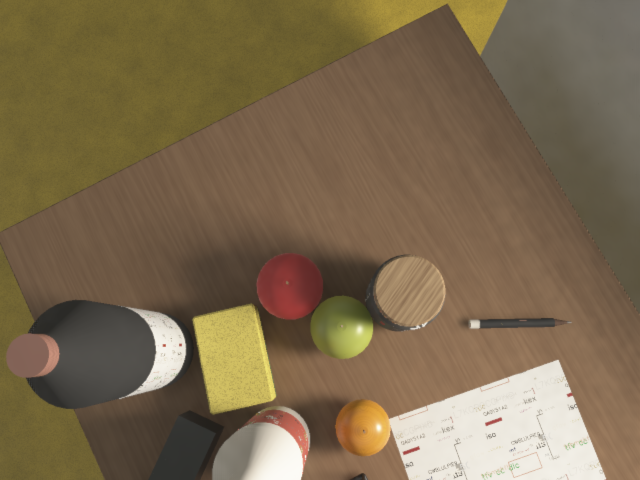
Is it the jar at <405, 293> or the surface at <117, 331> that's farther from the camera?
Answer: jar at <405, 293>
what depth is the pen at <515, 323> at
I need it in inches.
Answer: 28.2
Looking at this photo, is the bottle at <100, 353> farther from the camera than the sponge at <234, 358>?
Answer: no
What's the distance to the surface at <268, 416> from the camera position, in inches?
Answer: 24.3
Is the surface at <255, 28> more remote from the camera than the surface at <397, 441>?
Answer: yes
